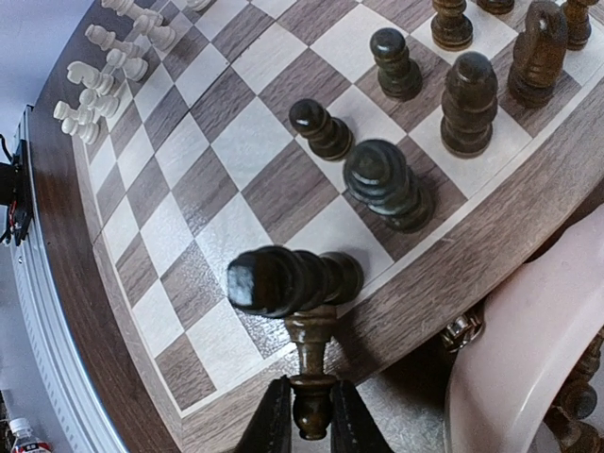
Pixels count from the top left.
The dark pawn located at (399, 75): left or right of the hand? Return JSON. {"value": "right"}
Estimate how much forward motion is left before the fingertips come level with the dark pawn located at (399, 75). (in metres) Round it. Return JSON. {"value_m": 0.04}
